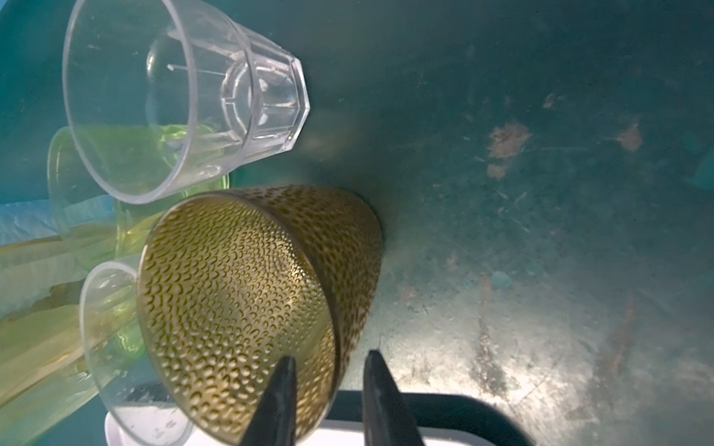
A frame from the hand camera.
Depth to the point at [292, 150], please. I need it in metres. It's roughly 0.198 m from the lens.
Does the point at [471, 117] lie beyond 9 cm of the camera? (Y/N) Y
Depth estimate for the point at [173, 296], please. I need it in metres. Roughly 0.126 m.
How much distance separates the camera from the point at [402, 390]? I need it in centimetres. The depth is 20.4 cm.
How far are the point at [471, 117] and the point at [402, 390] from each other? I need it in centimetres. I get 14.1 cm.
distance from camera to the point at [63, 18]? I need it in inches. 10.3 in, roughly.
